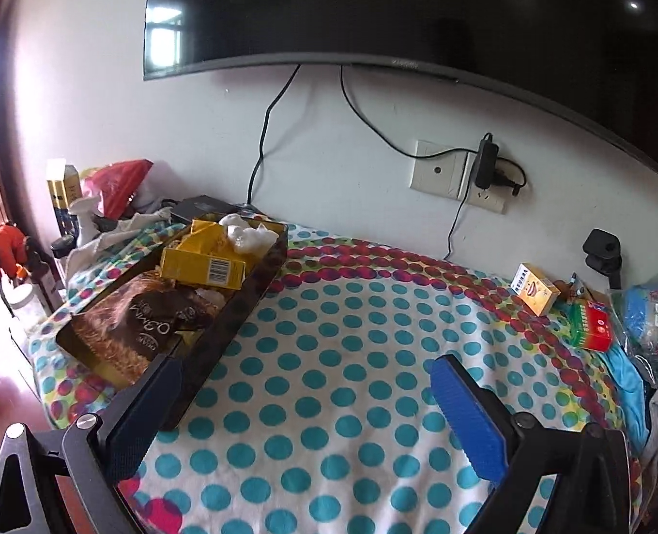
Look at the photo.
Input: How much distance separates the camera from the barcode located at (219, 271) in centimeters? Answer in JSON.
Output: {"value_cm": 29.0}
Input: How much distance separates the camera from the white socket plate located at (442, 174) in centimeters? Answer in JSON.
Output: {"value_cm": 44.7}
Input: How much distance separates the camera from the brown snack packet located at (151, 324) in centimeters? Answer in JSON.
Output: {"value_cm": 22.8}
Input: How much distance separates the camera from pixel (146, 200) in centimeters? Answer in JSON.
Output: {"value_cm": 60.9}
